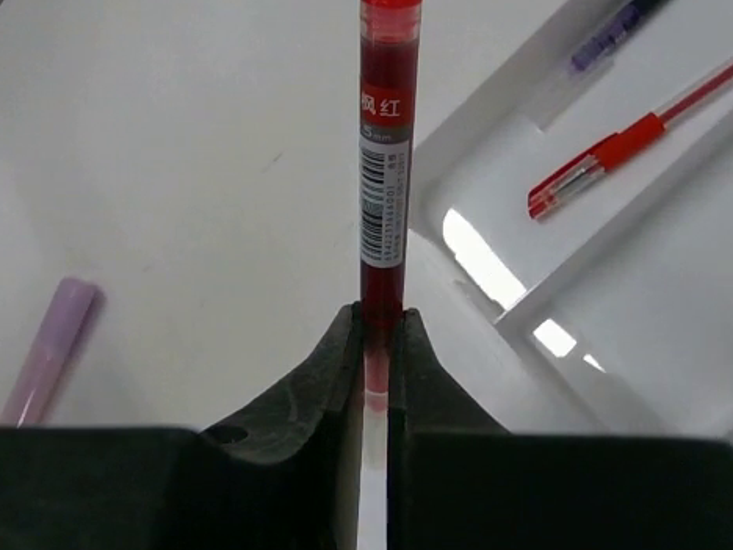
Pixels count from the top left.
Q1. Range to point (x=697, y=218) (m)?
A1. roughly 0.238 m

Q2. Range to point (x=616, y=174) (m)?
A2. roughly 0.255 m

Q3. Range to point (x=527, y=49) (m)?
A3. roughly 0.255 m

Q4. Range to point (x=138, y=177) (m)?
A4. roughly 0.389 m

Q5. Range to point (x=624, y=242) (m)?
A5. roughly 0.250 m

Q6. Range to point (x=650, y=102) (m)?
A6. roughly 0.252 m

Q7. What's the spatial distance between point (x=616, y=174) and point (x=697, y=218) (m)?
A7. roughly 0.037 m

